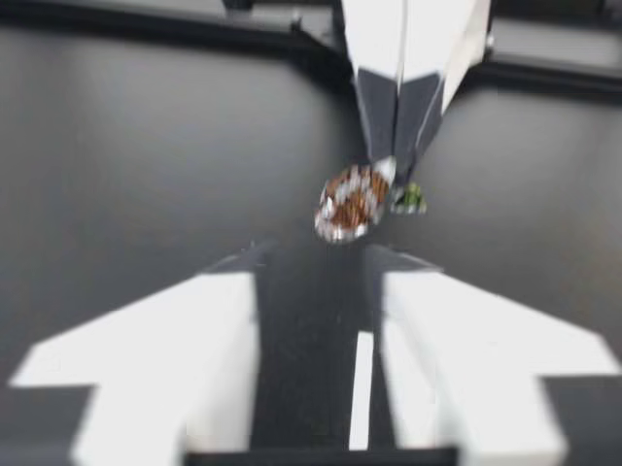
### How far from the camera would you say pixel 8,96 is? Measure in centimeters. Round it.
Approximately 51 centimeters.

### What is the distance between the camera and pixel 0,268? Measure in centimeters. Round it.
Looks like 38 centimeters.

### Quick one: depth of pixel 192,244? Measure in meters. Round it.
0.41 meters, roughly.

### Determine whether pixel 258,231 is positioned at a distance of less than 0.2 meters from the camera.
No.

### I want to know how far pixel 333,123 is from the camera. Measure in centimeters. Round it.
Somewhere near 52 centimeters.

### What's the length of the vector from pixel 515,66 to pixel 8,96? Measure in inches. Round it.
Roughly 18 inches.

